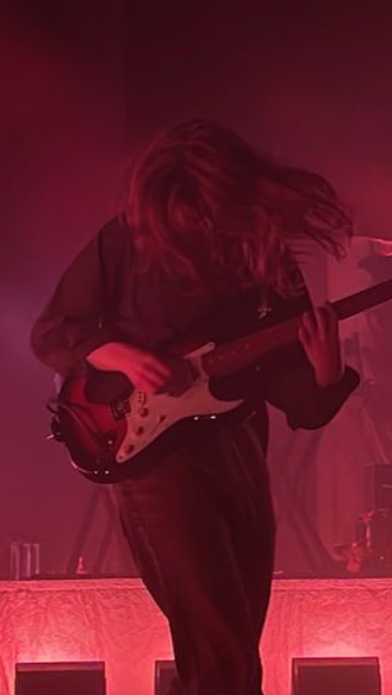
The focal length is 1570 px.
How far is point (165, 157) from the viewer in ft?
12.3

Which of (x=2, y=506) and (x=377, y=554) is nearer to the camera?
(x=2, y=506)

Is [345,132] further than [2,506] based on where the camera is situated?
Yes

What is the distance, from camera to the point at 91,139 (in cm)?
366

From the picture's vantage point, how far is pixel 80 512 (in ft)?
11.5

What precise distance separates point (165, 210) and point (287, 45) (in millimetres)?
806

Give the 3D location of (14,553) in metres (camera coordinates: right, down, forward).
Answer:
(-0.40, 0.45, 3.42)

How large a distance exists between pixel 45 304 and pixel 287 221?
66cm

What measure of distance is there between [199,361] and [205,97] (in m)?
0.73

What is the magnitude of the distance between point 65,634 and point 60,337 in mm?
697

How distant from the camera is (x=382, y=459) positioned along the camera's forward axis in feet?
13.5

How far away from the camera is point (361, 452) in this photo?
405 cm

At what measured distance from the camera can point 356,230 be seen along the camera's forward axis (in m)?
3.99

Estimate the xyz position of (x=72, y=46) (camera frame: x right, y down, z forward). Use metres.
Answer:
(-0.29, -0.70, 3.67)

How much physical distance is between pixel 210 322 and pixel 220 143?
479mm

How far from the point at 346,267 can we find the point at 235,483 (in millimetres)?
615

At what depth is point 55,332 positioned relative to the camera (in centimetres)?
355

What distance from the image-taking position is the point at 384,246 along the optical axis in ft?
13.1

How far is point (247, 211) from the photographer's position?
3.77 m

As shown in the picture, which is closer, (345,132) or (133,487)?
(133,487)

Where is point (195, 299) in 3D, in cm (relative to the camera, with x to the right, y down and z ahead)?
(0, -11, 363)
